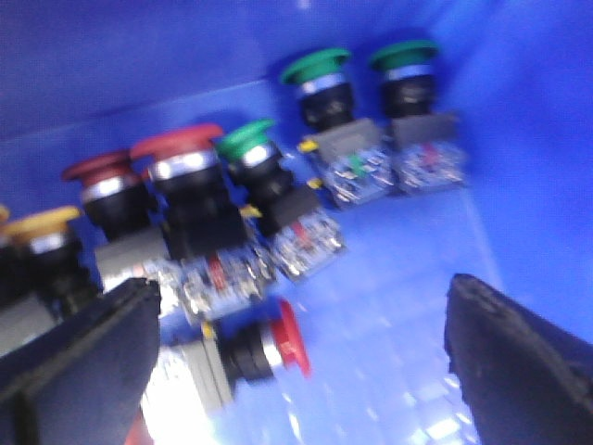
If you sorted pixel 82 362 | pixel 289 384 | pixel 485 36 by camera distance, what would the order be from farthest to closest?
pixel 289 384 → pixel 485 36 → pixel 82 362

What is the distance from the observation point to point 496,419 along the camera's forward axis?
0.277ft

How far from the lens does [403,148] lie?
0.767ft

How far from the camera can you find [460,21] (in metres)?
0.22

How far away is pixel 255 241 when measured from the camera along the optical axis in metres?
0.20

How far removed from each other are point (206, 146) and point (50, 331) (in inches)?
4.60

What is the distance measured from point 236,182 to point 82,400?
0.512ft

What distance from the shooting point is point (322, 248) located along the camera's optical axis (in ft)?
0.73

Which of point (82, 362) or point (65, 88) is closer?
point (82, 362)

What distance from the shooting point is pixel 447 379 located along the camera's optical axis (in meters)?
0.25

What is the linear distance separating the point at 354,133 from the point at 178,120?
0.308 feet

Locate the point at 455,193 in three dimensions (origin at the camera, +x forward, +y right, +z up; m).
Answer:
(0.266, 0.092, 0.005)

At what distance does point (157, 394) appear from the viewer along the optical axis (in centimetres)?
20.6

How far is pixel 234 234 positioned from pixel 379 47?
0.445 ft

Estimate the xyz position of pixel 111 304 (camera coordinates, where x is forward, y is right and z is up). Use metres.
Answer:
(0.088, -0.036, -0.020)

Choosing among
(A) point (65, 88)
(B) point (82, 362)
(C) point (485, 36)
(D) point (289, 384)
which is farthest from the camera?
(D) point (289, 384)

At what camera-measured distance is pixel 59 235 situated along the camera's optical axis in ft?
0.66

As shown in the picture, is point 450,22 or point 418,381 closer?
point 450,22

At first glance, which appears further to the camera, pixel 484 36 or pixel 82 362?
pixel 484 36

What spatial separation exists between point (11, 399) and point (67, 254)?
158 millimetres

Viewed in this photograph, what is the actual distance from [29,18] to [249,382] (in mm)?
174

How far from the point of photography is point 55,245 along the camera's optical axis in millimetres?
201

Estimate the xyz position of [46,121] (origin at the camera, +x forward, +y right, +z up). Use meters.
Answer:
(0.217, -0.118, 0.038)
